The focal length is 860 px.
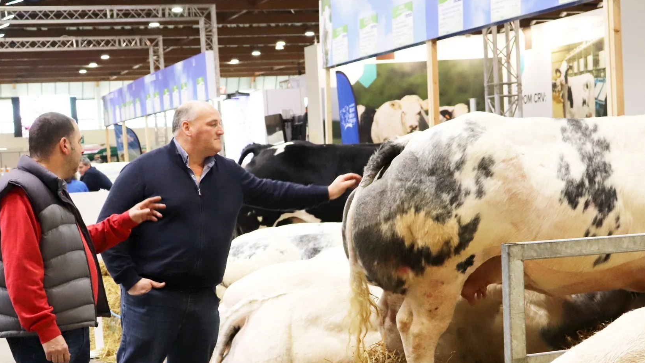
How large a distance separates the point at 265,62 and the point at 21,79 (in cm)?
1073

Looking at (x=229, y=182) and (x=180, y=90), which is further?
(x=180, y=90)

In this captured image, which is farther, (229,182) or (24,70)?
(24,70)

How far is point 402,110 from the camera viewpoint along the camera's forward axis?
36.7 ft

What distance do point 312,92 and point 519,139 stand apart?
1385 centimetres

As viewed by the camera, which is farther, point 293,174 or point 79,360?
point 293,174

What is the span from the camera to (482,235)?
310 centimetres

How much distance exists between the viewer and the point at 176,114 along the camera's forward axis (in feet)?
12.0

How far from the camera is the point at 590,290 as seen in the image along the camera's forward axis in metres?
3.41

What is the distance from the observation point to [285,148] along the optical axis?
22.2 feet

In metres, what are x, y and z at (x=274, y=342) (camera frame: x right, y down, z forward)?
(-0.21, 0.69, 3.72)

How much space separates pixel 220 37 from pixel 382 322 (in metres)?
23.2

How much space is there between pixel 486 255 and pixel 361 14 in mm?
5487

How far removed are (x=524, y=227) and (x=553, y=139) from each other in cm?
38

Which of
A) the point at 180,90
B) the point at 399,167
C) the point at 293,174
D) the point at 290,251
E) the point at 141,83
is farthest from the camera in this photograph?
the point at 141,83

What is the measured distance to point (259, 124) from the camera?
14054 millimetres

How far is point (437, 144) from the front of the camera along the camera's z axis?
10.4 ft

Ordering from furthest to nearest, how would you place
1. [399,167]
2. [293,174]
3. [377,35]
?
[377,35] > [293,174] > [399,167]

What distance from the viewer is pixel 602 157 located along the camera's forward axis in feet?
10.5

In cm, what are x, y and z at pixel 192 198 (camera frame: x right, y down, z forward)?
(-52, 7, 352)

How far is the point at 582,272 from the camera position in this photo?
3.20 m

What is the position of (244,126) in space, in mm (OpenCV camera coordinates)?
(-1306, -924, 14619)

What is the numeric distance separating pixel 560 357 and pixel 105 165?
11061 mm
